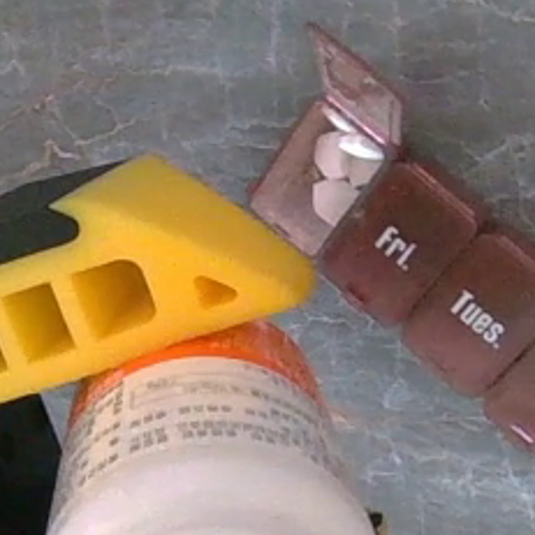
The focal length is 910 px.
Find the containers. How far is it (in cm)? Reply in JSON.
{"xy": [489, 306], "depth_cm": 23.0}
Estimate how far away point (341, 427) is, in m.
0.290
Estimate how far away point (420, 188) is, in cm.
22.9
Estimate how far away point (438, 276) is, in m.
0.234
